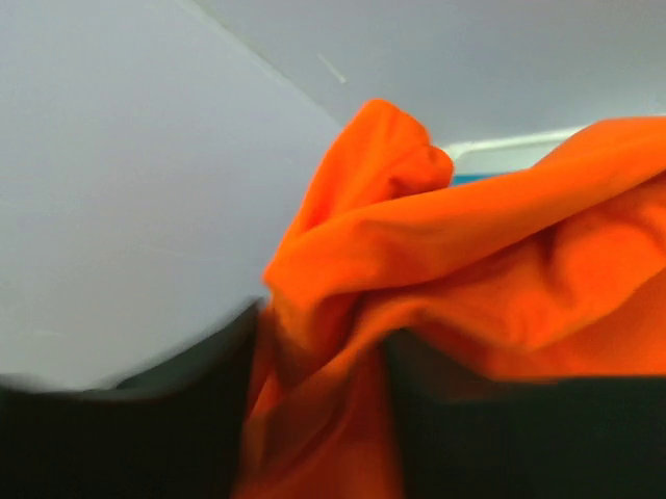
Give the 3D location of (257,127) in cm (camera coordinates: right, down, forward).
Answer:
(-5.9, -9.6, 30.7)

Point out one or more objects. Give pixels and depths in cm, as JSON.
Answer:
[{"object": "orange-red shirt", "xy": [468, 259], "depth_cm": 12.6}]

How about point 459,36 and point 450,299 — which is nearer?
point 450,299

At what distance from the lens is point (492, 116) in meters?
0.294

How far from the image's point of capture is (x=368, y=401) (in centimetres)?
12.2

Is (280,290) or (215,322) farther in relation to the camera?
(215,322)

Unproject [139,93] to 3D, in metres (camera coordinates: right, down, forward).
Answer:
(-0.119, -0.098, 0.245)

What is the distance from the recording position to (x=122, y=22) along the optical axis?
0.771ft

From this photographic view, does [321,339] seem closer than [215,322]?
Yes

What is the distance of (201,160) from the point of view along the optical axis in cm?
27.6

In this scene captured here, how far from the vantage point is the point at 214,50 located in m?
0.277

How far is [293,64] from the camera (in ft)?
0.988

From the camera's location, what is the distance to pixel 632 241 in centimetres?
12.9

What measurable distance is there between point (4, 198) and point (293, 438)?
0.193m

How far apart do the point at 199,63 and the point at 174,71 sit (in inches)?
0.77

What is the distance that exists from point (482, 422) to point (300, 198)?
30.7 cm

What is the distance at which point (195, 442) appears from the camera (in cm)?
7.2

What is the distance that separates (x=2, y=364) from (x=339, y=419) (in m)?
0.191
